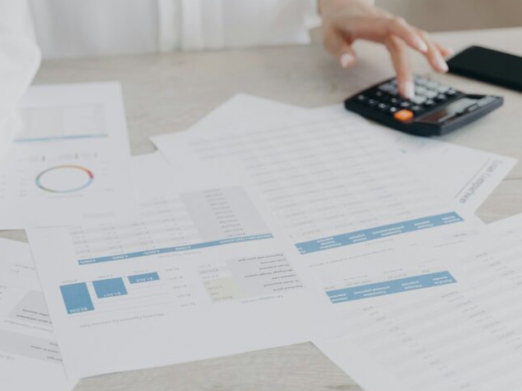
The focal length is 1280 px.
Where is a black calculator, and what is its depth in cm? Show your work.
Pixel: (422, 106)
Edges: (344, 103), (500, 106)
Span in pixels = sqrt((500 - 344)^2 + (106 - 103)^2) = 156 px
Actual span: about 14.0 cm
Depth = focal length * actual span / span in pixels = 1280 * 14.0 / 156 = 114.9 cm
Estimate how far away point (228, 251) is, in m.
0.975
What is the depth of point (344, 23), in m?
1.262
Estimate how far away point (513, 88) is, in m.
1.205
